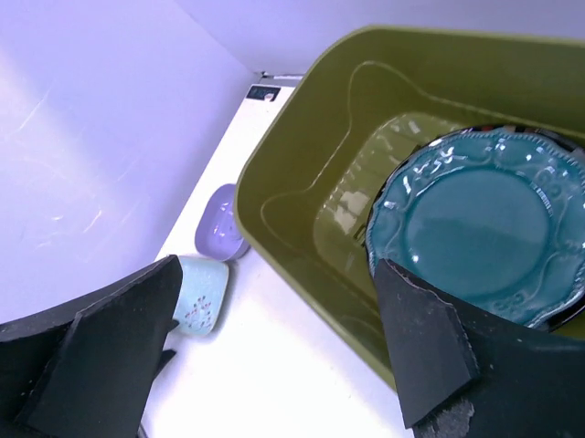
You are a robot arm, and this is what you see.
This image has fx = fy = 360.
<question>Estimate how far from the lens the teal scalloped plate at pixel <484, 233> is. A rough figure will do. Say it as you would aloud.</question>
<answer>Thirty-four centimetres.</answer>
<question>Ranking the spot at pixel <224, 379> and the spot at pixel <9, 271> by distance from the camera, which comes out farther?</question>
<answer>The spot at pixel <9, 271>.</answer>
<question>Which one is deeper in the image, the olive-green plastic bin at pixel <302, 210> or the spot at pixel <127, 287>?</question>
<answer>The olive-green plastic bin at pixel <302, 210>.</answer>
<question>Is the camera more than 60 centimetres away from the spot at pixel <429, 97>?</question>
<answer>No.</answer>
